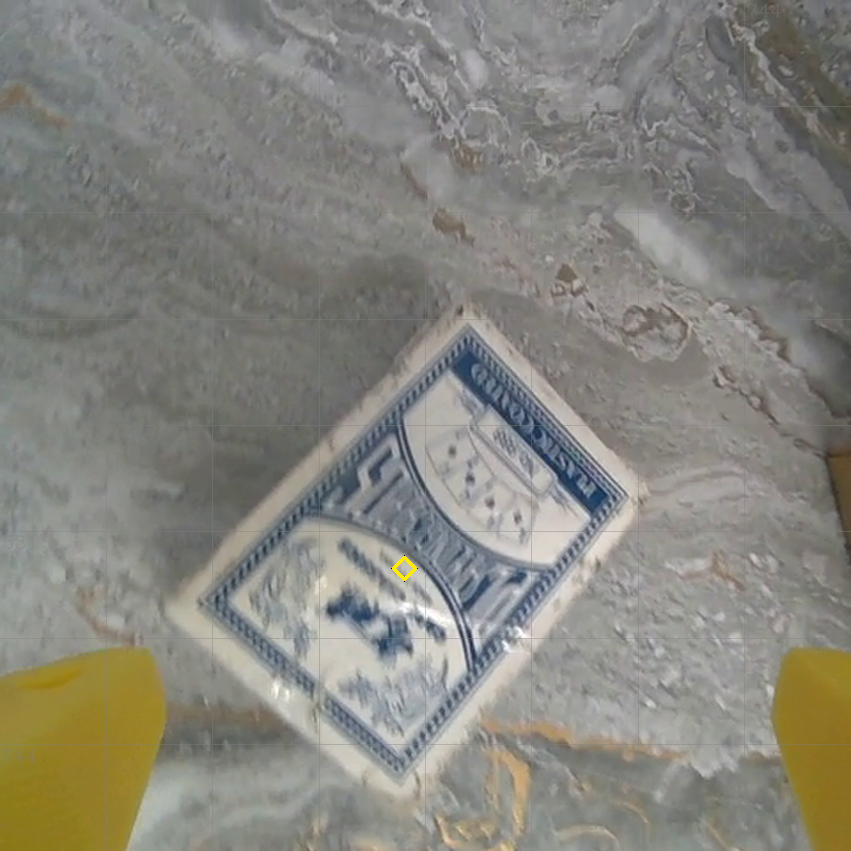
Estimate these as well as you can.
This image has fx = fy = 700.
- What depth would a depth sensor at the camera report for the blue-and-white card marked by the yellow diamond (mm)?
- Approx. 146 millimeters.
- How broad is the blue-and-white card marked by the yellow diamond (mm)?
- Approx. 89 millimeters.
